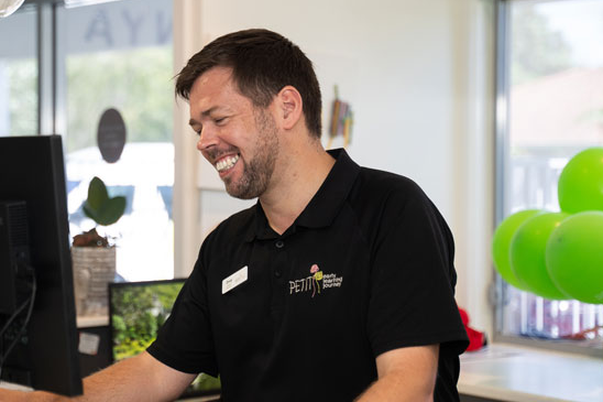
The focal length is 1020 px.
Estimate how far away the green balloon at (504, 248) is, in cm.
351.8
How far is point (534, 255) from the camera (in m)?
3.262
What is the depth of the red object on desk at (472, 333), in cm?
389.8
